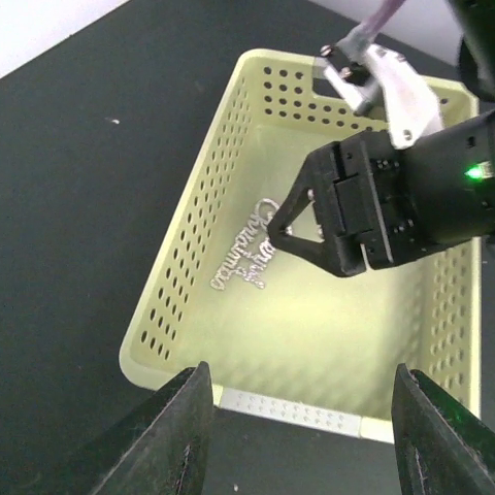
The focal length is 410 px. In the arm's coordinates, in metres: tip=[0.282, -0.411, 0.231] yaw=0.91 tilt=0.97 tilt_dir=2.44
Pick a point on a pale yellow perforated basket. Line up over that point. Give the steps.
Pale yellow perforated basket: at (303, 345)
Where the gripper would land: (286, 452)
Gap right in the image ≈ 0.011 m
Gap up in the image ≈ 0.077 m
Image right, in the arm's axes = (cos(yaw), sin(yaw)) = (cos(0.91), sin(0.91)) = (0.614, 0.790)
Image up, in the arm's axes = (-sin(yaw), cos(yaw)) = (-0.790, 0.614)
Move = gap right · image right + gap up · image up = 0.011 · (0.614, 0.790) + 0.077 · (-0.790, 0.614) = (-0.054, 0.056) m
Goal = tip + move = (0.282, -0.411) + (-0.054, 0.056) = (0.228, -0.355) m
Length of the move = √((-0.054)² + 0.056²) = 0.078 m
Lined up before moving (within 0.02 m)? 0.078 ≥ 0.02, so no
